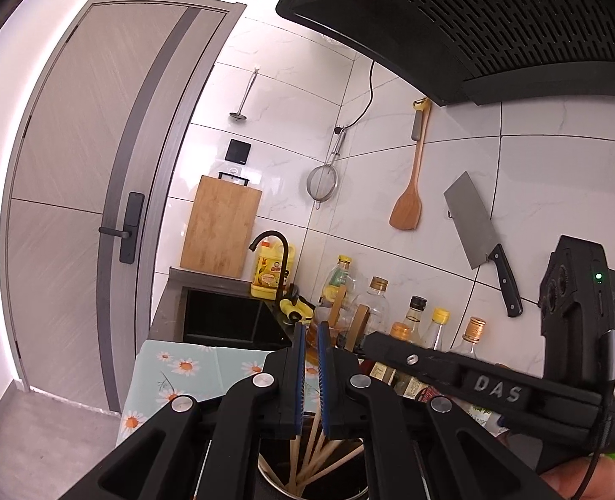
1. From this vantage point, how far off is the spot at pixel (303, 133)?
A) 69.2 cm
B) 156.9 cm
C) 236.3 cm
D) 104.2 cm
D) 104.2 cm
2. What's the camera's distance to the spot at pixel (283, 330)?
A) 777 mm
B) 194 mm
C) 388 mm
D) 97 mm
A) 777 mm
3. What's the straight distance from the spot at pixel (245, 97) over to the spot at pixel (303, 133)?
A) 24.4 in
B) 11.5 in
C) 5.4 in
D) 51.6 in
B) 11.5 in
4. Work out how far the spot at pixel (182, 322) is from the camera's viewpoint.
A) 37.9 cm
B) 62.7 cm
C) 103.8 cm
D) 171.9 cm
B) 62.7 cm
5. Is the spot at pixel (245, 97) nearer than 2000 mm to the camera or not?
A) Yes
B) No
A) Yes
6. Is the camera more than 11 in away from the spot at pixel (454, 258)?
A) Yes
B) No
A) Yes
